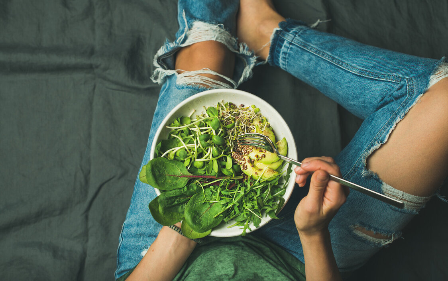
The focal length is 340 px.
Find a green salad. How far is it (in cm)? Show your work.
Pixel: (216, 172)
Edges: (149, 203), (286, 148)
Size in pixels = √((286 - 149)² + (203 - 148)²) = 148 px
True size ≈ 18.3 cm
Depth = focal length · true size / size in pixels = 340 · 18.3 / 148 = 42.0 cm
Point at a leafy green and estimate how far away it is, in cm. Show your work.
Pixel: (166, 173)
Edges: (146, 170), (193, 176)
Size in pixels = √((193 - 146)² + (176 - 170)²) = 47 px
True size ≈ 5.8 cm
Depth = focal length · true size / size in pixels = 340 · 5.8 / 47 = 42.0 cm
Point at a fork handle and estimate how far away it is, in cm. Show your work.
Pixel: (356, 187)
Edges: (278, 155), (403, 206)
Size in pixels = √((403 - 278)² + (206 - 155)²) = 135 px
True size ≈ 13.6 cm
Depth = focal length · true size / size in pixels = 340 · 13.6 / 135 = 34.3 cm
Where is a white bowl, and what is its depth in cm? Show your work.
Pixel: (235, 99)
Edges: (202, 93), (284, 204)
Size in pixels = √((284 - 202)² + (204 - 93)²) = 138 px
True size ≈ 18.0 cm
Depth = focal length · true size / size in pixels = 340 · 18.0 / 138 = 44.3 cm
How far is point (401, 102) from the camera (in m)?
0.480
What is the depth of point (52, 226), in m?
0.628
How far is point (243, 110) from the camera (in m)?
0.453
